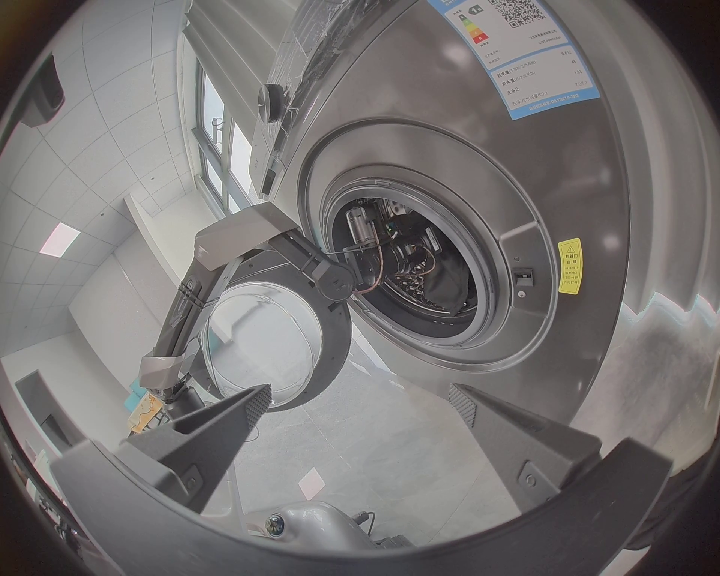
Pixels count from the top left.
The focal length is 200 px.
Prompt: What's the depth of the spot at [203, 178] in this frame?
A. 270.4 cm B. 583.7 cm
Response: A. 270.4 cm

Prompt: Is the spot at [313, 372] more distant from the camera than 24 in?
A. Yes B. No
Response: B. No

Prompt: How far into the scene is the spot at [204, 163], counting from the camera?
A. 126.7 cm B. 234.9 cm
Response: B. 234.9 cm

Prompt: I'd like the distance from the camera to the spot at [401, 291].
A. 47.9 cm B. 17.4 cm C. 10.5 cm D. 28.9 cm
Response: A. 47.9 cm

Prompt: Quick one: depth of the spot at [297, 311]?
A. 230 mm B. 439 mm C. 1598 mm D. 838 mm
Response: B. 439 mm

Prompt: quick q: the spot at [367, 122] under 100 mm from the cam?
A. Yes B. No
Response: B. No

